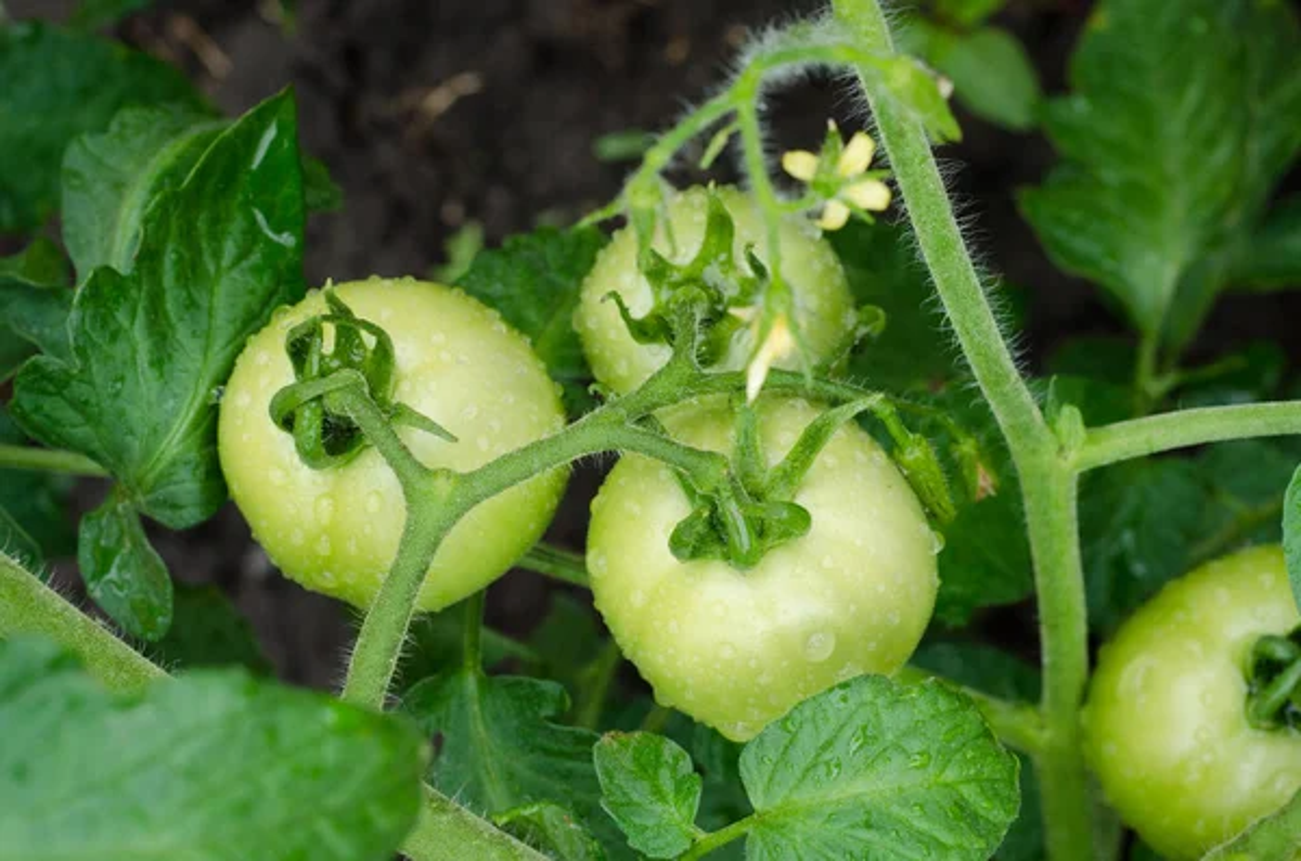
Distance between the green leaf at (178,324) and the round green tomato at (775,599) please
0.122m
distance camera the green leaf at (178,324)
0.442m
Would you say the round green tomato at (775,599) sits under 0.3m away from the camera?
no
